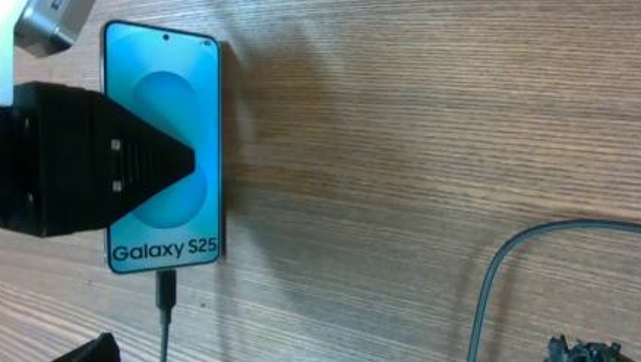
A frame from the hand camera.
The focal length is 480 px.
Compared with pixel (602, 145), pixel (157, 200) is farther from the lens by 59 millimeters.
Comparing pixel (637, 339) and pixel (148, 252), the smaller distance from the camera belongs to pixel (637, 339).
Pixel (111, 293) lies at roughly 370 millimeters from the camera.
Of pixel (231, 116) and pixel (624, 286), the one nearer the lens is pixel (624, 286).
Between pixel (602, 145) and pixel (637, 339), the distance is 94 millimeters.
